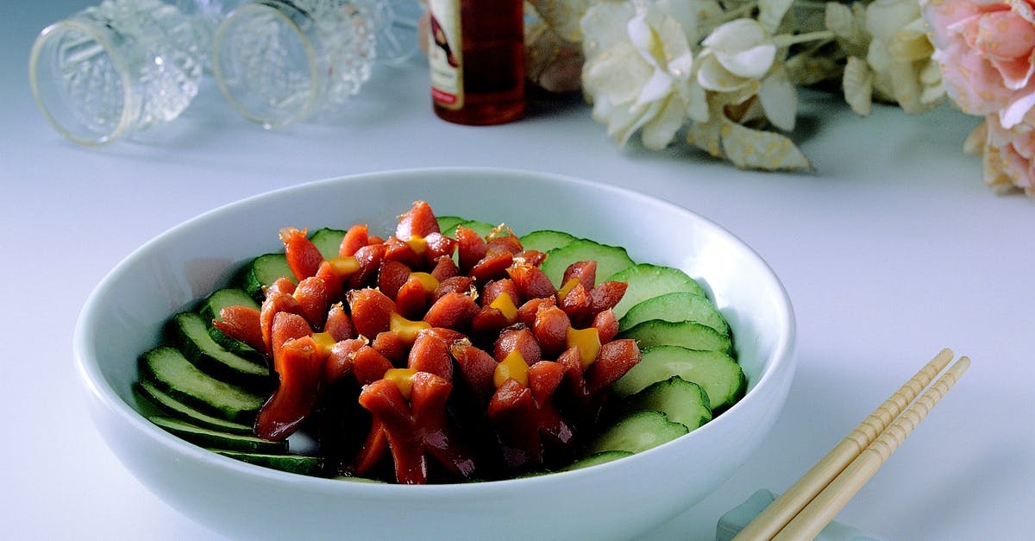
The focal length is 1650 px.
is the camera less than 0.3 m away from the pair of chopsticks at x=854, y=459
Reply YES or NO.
NO.
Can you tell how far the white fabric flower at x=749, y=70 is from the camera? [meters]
Approximately 0.733 m.
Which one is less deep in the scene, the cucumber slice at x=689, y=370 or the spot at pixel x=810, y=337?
The cucumber slice at x=689, y=370.
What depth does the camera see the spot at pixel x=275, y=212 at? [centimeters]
Approximately 58.0 cm.
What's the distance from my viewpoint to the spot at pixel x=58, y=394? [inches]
Approximately 22.2 in.
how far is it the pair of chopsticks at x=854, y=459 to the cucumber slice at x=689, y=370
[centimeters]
Approximately 5.5 cm.
